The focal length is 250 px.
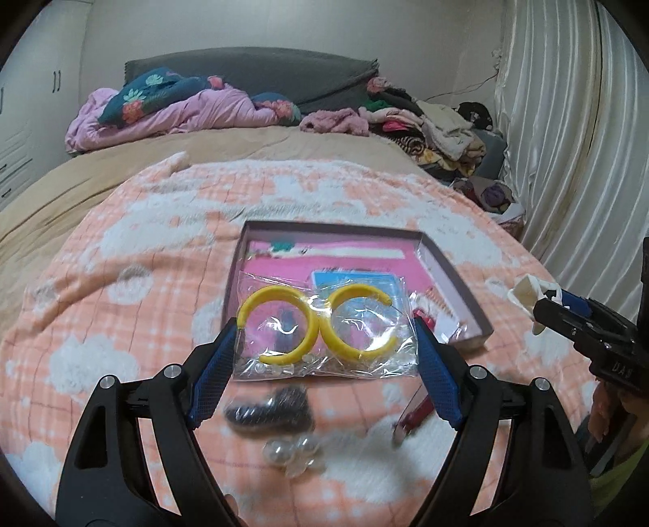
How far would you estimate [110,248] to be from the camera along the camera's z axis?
304 mm

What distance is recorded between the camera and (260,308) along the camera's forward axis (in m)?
0.11

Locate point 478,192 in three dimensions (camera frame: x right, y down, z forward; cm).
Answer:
(100.9, -42.6, 136.4)

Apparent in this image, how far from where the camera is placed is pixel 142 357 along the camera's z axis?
0.19 metres

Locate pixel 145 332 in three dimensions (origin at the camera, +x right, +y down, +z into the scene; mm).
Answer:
(-198, 83, 217)

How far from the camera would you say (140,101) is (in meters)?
0.85

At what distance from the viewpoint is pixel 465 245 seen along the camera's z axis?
1.591 ft

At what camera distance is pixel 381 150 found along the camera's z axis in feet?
3.66

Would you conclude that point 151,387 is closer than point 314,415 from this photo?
Yes

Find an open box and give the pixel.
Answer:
[454,267]

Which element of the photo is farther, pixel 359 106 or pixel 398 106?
pixel 359 106

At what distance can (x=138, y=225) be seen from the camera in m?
0.36

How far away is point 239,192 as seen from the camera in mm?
513

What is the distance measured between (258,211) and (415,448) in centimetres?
43.1

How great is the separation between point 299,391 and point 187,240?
0.937 ft

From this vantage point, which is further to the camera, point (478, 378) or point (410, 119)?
point (410, 119)

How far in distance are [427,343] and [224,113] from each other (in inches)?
57.21

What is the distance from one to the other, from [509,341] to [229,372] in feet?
1.20
